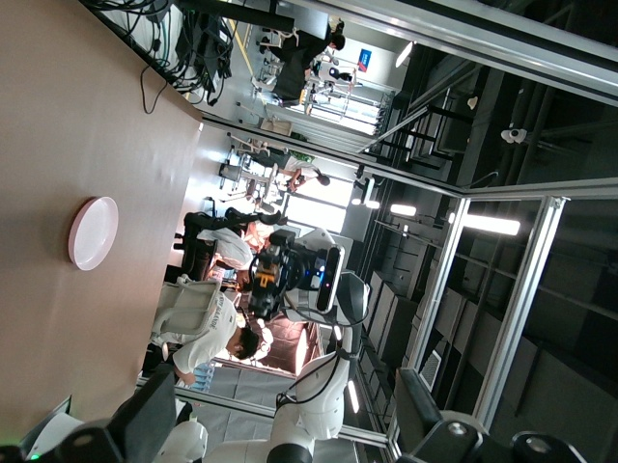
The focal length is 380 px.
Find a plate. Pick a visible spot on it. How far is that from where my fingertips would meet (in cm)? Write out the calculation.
Where the fingertips would meet: at (288, 376), depth ≈ 16.4 cm
Plate: at (95, 224), depth ≈ 89.7 cm
Forward = object depth - fingertip depth = 89.7 - 16.4 = 73.3 cm
Right of the fingertips ≈ -51.4 cm
Down from the fingertips ≈ -9.0 cm
Straight-line distance = √(forward² + right² + down²) = √(73.3² + (-51.4)² + (-9.0)²) = 90.0 cm
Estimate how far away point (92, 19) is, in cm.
70.2
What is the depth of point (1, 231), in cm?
61.9
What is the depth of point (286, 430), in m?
0.84
